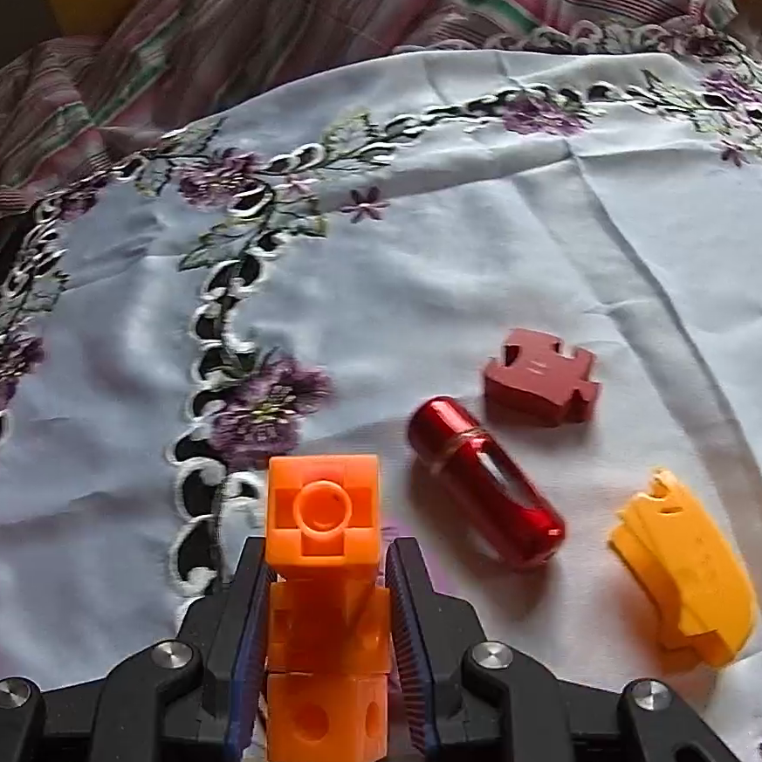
Turning the picture 90 degrees clockwise into portrait, which half would hold the floral cloth at [517, 236], the bottom or top?
bottom
Is the floral cloth at [517, 236] farther from the right or left edge of the photo?
left
